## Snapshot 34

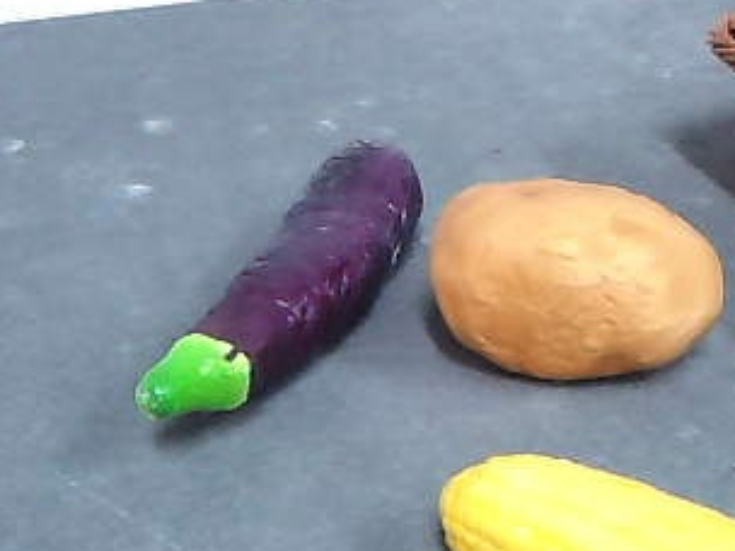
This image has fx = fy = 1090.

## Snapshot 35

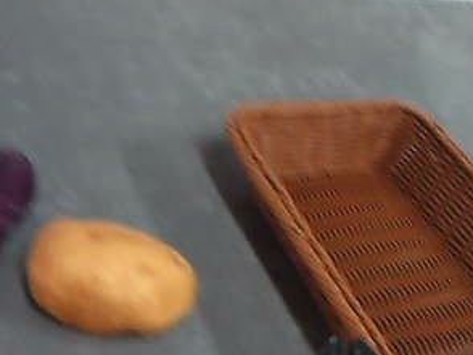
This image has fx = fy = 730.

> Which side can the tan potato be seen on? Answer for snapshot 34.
right
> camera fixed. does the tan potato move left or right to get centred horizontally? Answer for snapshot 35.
right
